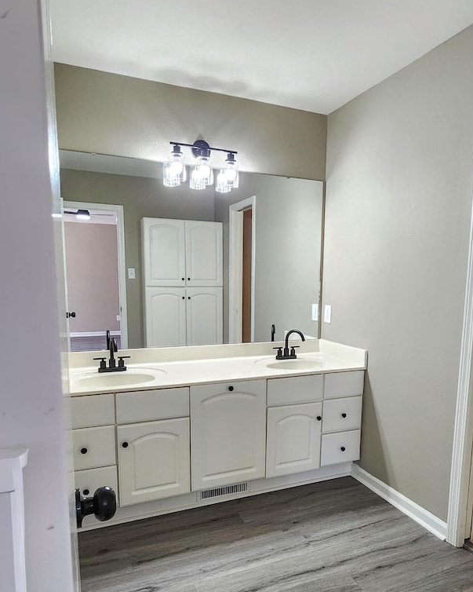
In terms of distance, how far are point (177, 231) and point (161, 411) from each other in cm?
113

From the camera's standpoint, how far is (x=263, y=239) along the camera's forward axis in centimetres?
248

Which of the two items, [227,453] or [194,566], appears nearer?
[194,566]

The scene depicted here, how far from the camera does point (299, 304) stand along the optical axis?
258cm

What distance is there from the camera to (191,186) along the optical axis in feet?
7.34

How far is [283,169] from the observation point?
2406 millimetres

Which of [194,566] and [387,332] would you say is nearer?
[194,566]

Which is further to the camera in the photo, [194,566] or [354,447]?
[354,447]

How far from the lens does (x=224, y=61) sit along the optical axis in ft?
5.99

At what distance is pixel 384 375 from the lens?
2084 mm

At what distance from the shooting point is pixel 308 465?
2.15 metres

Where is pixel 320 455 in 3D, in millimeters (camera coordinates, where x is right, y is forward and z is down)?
(527, 2178, 1003)

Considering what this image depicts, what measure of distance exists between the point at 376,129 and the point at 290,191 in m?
0.66

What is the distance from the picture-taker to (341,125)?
235cm

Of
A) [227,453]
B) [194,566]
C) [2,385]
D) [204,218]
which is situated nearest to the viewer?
[2,385]

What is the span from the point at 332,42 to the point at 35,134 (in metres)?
1.82

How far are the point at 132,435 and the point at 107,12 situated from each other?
1.96 meters

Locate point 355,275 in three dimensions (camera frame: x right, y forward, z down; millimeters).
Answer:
(790, 2280, -139)

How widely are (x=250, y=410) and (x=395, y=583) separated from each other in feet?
3.17

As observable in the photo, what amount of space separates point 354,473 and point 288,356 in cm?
90

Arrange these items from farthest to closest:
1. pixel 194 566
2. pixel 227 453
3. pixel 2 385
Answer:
pixel 227 453 → pixel 194 566 → pixel 2 385

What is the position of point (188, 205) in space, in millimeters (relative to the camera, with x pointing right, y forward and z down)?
(-321, 2279, -607)

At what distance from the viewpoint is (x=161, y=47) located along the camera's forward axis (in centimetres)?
170
